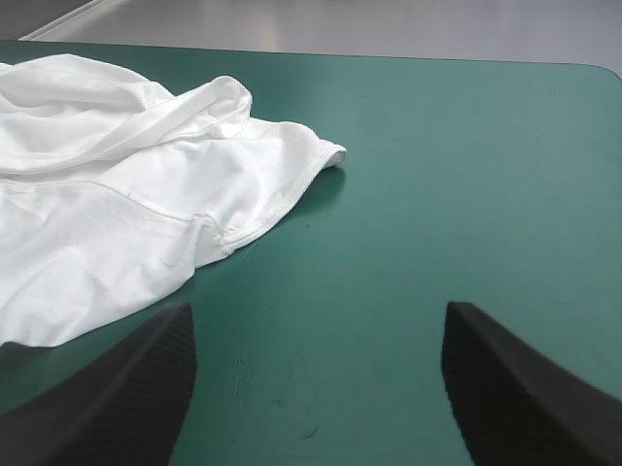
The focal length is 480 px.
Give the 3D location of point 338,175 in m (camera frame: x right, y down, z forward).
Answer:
(0.025, -0.030, 0.414)

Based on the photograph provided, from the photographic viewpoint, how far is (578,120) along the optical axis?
1.635 feet

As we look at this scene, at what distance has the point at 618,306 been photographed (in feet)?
0.965

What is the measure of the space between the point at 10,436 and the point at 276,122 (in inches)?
16.45

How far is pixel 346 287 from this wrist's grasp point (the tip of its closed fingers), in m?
0.186

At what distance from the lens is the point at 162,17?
82.3 cm

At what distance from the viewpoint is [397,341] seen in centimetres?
27.3

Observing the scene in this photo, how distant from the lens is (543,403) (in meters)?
0.075

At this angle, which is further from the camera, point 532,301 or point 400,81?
point 400,81

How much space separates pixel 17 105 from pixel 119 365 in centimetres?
47.6

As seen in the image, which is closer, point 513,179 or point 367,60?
point 513,179

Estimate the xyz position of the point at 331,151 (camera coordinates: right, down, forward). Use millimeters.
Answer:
(18, -49, 399)

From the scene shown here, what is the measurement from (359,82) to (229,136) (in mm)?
209

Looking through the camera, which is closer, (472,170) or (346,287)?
(346,287)

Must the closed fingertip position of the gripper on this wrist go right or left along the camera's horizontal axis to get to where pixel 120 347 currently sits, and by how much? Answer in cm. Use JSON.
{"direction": "left", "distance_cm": 3.9}

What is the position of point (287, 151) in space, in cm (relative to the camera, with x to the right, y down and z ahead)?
(-2.0, -5.1, 42.1)

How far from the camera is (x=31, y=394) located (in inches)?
9.62

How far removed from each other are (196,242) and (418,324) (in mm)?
153

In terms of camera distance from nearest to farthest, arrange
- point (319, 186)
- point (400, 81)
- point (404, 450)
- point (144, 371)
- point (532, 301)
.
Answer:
point (144, 371) < point (404, 450) < point (532, 301) < point (319, 186) < point (400, 81)

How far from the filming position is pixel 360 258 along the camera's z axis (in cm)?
32.8

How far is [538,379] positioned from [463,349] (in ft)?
0.081

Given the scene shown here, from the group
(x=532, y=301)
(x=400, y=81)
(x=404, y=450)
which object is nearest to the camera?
(x=404, y=450)

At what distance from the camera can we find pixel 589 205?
37.9 centimetres

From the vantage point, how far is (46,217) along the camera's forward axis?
0.345m

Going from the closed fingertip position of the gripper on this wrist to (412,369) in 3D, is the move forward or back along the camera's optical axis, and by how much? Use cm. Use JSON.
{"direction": "forward", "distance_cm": 13.5}

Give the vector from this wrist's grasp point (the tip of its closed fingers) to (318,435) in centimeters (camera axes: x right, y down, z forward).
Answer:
(0.3, 7.5, 10.6)

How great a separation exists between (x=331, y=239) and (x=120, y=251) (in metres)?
0.146
